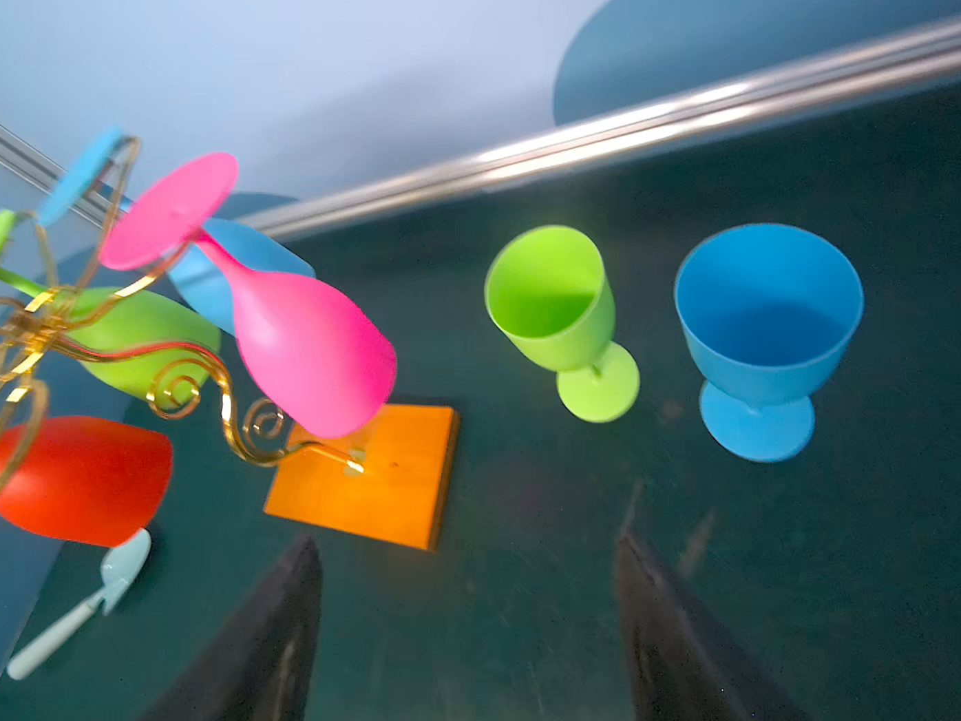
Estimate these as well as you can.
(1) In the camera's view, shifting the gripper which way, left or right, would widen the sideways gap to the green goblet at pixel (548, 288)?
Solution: left
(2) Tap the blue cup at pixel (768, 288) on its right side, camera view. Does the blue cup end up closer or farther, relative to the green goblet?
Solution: closer
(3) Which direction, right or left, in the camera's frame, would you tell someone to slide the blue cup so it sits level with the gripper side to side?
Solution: left
